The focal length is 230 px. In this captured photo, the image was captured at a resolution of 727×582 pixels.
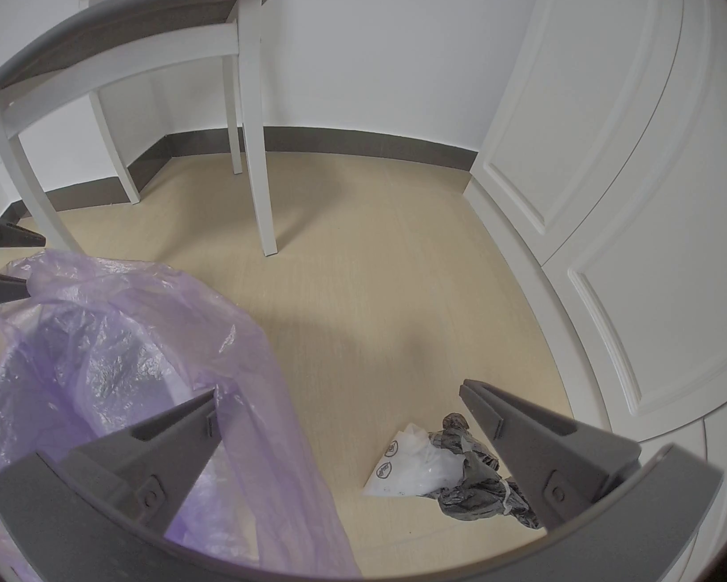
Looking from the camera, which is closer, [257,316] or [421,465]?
[421,465]

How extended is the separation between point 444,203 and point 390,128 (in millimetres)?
331

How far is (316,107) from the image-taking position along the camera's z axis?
592mm

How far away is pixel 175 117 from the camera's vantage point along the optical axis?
1.611ft

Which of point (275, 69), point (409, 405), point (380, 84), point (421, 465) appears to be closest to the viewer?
point (421, 465)

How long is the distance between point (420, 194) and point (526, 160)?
1.044 ft

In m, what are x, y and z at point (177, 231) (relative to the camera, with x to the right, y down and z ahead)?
(-0.429, -0.130, 0.423)

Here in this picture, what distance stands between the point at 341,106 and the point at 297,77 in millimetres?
168

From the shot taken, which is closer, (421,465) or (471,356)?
(421,465)

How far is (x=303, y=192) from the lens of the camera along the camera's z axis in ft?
1.87

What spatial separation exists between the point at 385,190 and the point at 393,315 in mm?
415

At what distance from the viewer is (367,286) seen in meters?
0.44

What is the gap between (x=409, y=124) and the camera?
67.5cm

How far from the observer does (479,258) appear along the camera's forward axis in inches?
21.47

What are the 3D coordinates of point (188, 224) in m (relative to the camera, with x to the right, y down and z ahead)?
(-0.413, -0.151, 0.441)

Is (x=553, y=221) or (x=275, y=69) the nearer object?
(x=553, y=221)

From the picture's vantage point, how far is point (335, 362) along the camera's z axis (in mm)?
347

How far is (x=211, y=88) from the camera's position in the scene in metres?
0.46

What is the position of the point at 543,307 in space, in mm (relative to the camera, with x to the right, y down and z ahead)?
(406, 44, 442)

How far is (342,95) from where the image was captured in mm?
571

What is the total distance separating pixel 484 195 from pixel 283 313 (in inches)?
25.19

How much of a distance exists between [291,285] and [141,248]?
1.249 feet

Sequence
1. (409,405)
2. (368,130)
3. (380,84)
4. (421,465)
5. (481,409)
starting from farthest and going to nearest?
(368,130)
(380,84)
(409,405)
(421,465)
(481,409)
